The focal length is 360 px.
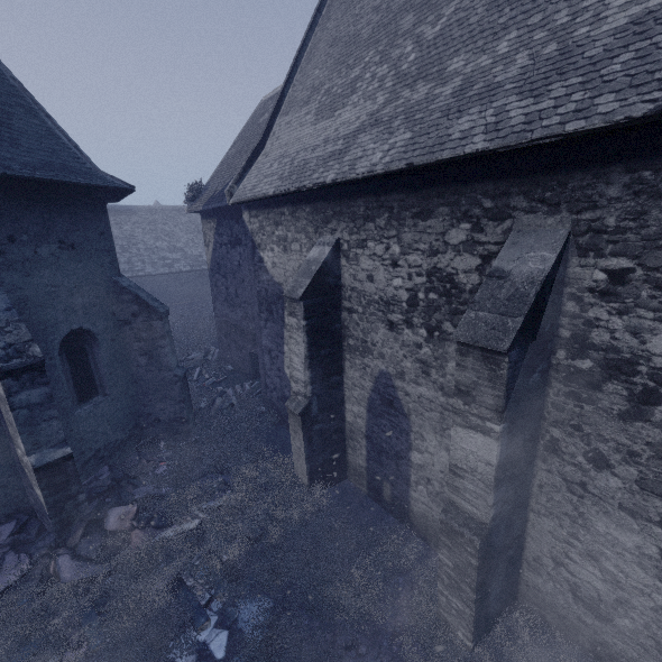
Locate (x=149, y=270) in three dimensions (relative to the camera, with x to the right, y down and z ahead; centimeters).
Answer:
(-1609, -536, 3251)

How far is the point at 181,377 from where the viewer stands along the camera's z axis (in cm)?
1034

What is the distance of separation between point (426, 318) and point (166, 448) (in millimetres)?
8549

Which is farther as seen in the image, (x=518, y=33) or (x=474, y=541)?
(x=518, y=33)

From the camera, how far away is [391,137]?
575 centimetres

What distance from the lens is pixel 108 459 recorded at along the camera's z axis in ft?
31.0

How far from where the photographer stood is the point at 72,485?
23.4ft

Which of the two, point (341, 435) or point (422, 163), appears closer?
point (422, 163)

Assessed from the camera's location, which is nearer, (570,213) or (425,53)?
(570,213)

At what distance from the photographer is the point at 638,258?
3544 millimetres

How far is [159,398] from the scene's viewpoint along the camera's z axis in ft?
34.1

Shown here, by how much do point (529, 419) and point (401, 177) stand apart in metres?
4.06

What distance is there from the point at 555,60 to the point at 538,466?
500 centimetres

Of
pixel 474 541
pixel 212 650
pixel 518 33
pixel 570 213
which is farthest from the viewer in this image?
pixel 212 650

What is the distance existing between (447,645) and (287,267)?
8.04m

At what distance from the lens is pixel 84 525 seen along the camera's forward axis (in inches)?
282

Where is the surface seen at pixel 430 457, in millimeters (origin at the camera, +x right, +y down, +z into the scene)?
(1825, 2302, 6490)

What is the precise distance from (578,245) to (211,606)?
301 inches

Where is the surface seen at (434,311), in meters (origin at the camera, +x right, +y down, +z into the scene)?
(1.69, -0.32, 5.76)

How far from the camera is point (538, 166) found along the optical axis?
13.6 feet

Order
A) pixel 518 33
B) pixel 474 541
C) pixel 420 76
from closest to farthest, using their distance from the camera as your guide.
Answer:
pixel 474 541 → pixel 518 33 → pixel 420 76

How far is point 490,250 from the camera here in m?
4.80

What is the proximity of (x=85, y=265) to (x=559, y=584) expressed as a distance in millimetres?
11037
